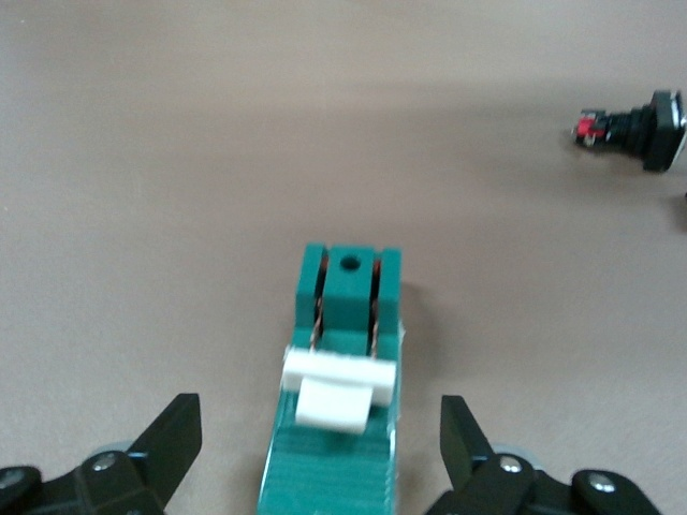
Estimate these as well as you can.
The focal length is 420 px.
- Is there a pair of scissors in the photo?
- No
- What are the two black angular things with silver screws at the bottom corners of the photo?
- Gripper fingers
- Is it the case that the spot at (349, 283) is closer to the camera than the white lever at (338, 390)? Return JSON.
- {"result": false}
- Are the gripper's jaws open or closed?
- Open
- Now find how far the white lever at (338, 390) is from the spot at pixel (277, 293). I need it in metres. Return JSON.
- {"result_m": 0.09}
